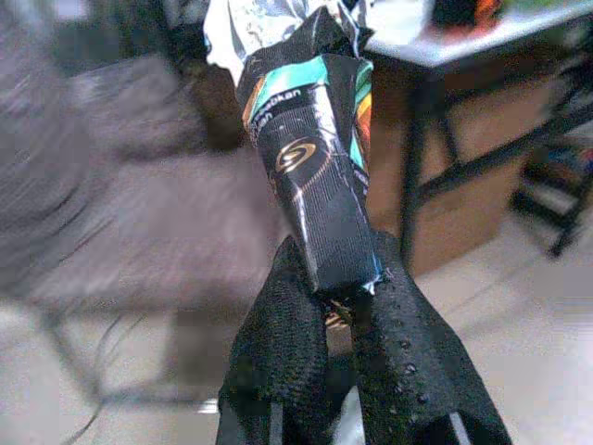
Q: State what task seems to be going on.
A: The gripper seems to be picking up or carrying a crumpled wrapper.
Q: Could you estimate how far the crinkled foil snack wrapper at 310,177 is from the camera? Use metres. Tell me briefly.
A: 0.08 m, roughly.
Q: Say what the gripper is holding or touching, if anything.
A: It is holding a crumpled, mostly black wrapper with a gold logo.
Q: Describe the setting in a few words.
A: Indoor room with a pale floor
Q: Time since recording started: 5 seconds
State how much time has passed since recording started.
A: 5 seconds
